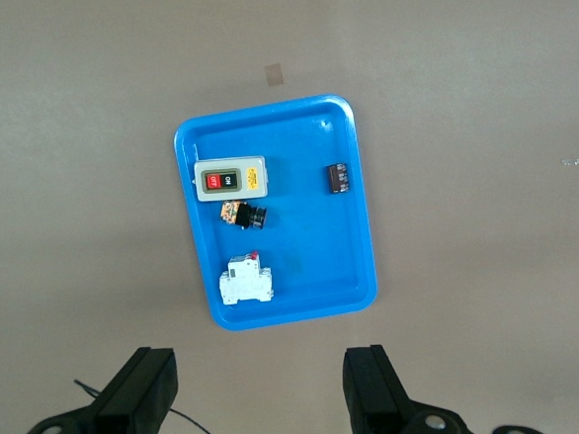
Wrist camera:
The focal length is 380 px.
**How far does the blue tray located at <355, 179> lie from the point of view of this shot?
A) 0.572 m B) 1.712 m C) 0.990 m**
A)

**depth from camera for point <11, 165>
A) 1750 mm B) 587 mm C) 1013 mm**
B)

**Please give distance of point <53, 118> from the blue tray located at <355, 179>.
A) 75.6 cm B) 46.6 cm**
B)

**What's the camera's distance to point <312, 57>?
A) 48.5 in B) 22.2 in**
B)

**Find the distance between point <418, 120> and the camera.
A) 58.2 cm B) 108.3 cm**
A)

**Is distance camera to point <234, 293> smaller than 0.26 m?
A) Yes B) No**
B)

